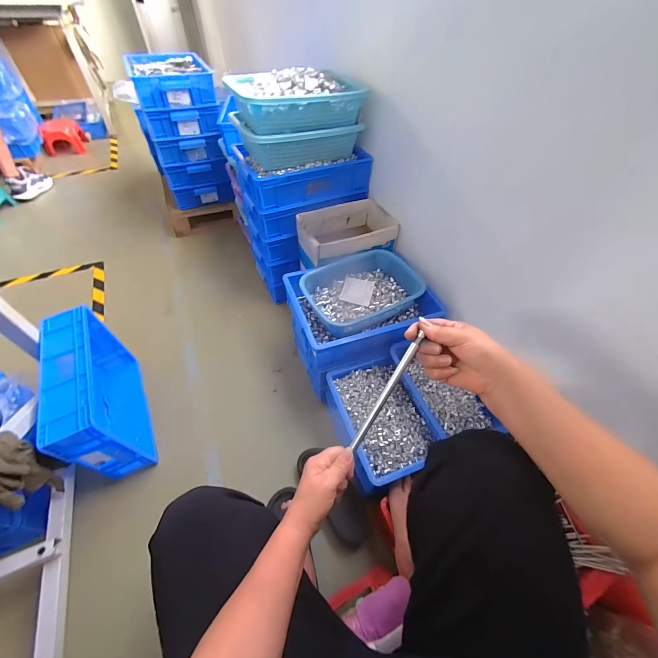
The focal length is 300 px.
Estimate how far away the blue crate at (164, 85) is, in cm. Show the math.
Endpoints: (127, 76), (213, 74)
Physical size ≈ 36.3 cm
Size in the image = √((213 − 127)² + (76 − 74)²) = 86 px
Depth = focal length × physical size / size in the image = 300 × 36.3 / 86 = 126.6 cm
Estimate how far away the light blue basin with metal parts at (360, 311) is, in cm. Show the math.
Endpoints: (312, 309), (415, 272)
Physical size ≈ 33.9 cm
Size in the image = √((415 − 312)² + (309 − 272)²) = 109 px
Depth = focal length × physical size / size in the image = 300 × 33.9 / 109 = 93.3 cm
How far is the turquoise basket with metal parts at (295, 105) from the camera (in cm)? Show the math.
Endpoints: (237, 106), (368, 91)
Physical size ≈ 40.3 cm
Size in the image = √((368 − 237)² + (106 − 91)²) = 132 px
Depth = focal length × physical size / size in the image = 300 × 40.3 / 132 = 91.6 cm
